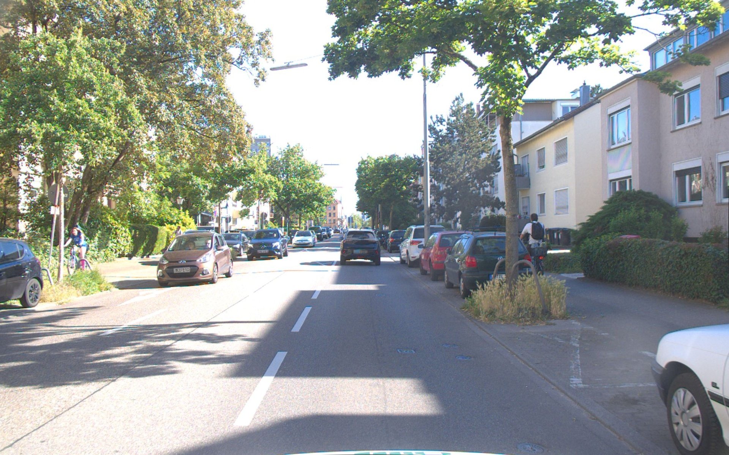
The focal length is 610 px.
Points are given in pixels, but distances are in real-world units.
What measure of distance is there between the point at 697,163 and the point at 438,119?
1026 inches

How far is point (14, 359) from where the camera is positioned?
305 inches

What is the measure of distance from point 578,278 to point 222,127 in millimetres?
19694

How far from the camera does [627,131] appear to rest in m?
28.8

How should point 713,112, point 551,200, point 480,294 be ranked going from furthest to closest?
point 551,200, point 713,112, point 480,294

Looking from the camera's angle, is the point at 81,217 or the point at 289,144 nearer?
the point at 81,217

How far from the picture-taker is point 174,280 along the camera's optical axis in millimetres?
17876

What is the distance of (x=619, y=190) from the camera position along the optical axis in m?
26.8

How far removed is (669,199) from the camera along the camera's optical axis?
87.5 ft

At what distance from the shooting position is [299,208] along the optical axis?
75.0m

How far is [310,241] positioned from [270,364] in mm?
45833

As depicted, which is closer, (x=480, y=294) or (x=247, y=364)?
(x=247, y=364)

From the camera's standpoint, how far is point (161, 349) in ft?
26.1

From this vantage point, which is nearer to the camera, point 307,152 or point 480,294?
point 480,294

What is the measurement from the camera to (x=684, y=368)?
4279mm

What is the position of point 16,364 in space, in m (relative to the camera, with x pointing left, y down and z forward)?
(4.31, 1.63, 7.45)

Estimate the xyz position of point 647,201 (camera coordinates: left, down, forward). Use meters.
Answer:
(-11.67, -0.90, 25.79)

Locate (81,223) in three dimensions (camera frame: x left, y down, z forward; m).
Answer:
(12.14, -0.01, 25.72)

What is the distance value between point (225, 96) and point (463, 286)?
17580 mm

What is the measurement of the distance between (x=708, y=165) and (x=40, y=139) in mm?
22865

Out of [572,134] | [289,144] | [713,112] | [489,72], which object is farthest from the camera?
[289,144]

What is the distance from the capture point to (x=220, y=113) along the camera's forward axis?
1021 inches

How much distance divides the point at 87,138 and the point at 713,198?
857 inches
